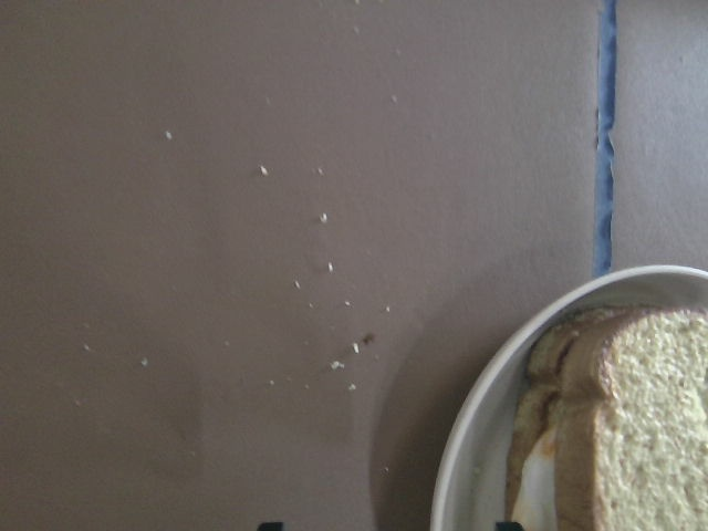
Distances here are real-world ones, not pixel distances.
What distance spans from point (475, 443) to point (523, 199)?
10.4 cm

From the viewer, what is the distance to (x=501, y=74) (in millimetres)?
214

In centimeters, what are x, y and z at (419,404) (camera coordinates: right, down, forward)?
(2.6, 5.4, 20.6)

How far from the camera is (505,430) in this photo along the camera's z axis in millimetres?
216

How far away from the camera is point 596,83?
229 mm

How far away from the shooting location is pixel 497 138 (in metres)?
0.214

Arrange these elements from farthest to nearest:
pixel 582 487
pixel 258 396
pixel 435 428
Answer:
pixel 435 428 > pixel 258 396 > pixel 582 487

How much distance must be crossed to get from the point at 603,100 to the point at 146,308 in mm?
210

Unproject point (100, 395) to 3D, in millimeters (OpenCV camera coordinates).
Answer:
(-85, 42, 172)

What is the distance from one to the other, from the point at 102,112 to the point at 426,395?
157 millimetres

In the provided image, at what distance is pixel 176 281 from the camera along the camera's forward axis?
0.178 m

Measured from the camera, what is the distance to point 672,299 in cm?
22.5

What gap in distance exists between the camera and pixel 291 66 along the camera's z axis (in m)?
0.189

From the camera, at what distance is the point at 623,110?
233mm

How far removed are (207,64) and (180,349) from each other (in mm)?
100

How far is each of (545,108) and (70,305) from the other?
0.656 feet

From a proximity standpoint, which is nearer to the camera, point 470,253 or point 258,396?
point 258,396

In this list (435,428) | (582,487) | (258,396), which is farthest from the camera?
(435,428)

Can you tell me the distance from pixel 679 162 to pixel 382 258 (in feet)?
0.516

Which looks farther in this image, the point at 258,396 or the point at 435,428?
the point at 435,428

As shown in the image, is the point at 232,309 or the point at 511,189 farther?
the point at 511,189

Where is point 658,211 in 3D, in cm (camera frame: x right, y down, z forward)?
(14.2, -2.7, 24.0)

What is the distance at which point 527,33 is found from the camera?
21.8 cm
